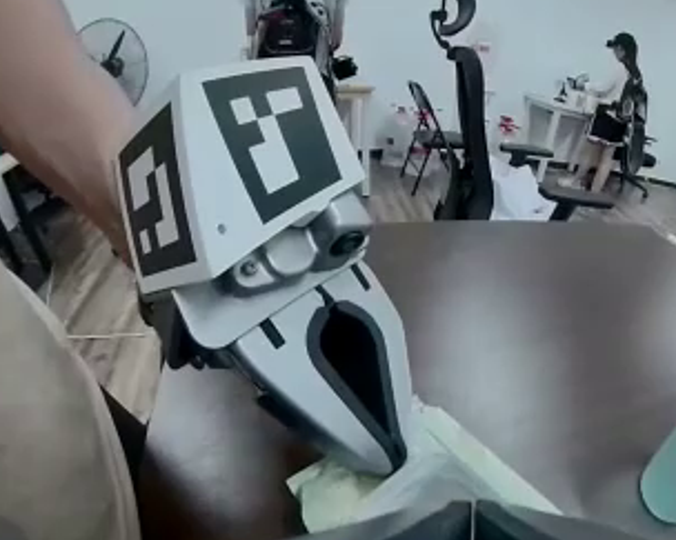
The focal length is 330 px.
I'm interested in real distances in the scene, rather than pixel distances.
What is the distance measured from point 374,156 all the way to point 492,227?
2.96 metres

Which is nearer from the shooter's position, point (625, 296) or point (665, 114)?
point (625, 296)

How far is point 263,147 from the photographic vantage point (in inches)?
5.47

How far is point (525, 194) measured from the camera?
1.13 metres

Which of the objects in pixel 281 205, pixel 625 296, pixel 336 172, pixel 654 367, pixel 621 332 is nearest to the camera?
pixel 281 205

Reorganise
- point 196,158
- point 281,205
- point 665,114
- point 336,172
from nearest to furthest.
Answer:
1. point 196,158
2. point 281,205
3. point 336,172
4. point 665,114

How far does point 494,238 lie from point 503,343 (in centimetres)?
22.4

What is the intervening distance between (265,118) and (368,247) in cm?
33.0

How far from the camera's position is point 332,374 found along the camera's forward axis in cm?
16.0

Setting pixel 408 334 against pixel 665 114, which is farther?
pixel 665 114

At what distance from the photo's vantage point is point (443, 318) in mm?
330

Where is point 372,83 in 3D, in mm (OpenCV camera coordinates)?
(210, -1660, 2950)

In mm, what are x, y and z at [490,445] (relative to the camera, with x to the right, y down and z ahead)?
(106, 130, 207)

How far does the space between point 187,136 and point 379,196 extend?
254.3 centimetres

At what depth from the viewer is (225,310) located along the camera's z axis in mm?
141

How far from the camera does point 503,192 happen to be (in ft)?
3.65

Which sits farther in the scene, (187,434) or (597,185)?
(597,185)

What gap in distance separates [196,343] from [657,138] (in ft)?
16.41

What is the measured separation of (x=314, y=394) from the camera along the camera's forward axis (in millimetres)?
151

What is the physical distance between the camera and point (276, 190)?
0.461ft

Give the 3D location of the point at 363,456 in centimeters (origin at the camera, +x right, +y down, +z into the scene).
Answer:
(0.8, 9.2, 15.4)

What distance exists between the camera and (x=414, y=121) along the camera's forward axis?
2.98 metres

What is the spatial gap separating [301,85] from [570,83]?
12.633 feet
